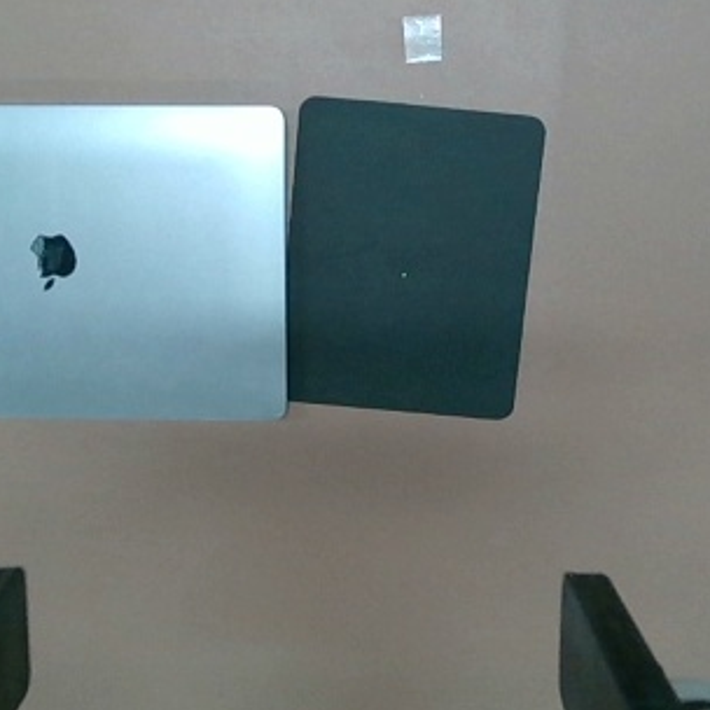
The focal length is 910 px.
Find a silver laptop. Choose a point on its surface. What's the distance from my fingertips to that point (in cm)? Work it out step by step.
Where the fingertips would meet: pixel (296, 592), depth ~ 16.4 cm
Silver laptop: pixel (43, 262), depth ~ 59.8 cm
Forward = object depth - fingertip depth = 59.8 - 16.4 = 43.4 cm
Right of the fingertips ~ -19.5 cm
Down from the fingertips ~ -5.4 cm
Total distance = sqrt(forward**2 + right**2 + down**2) = sqrt(43.4**2 + (-19.5)**2 + (-5.4)**2) = 47.9 cm
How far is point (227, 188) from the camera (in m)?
0.591
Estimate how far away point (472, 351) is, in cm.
61.7
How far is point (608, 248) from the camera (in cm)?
61.0
